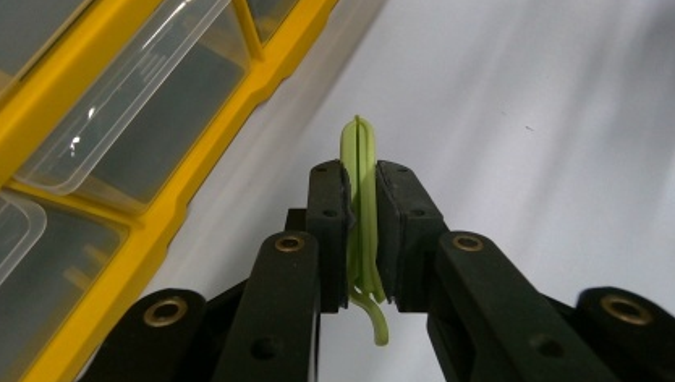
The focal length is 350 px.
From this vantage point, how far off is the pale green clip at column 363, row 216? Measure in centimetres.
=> 9.5 centimetres
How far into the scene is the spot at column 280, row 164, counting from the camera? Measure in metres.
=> 0.224 metres
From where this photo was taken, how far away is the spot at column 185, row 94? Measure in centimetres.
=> 17.7 centimetres
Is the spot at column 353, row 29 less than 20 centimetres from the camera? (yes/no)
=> No
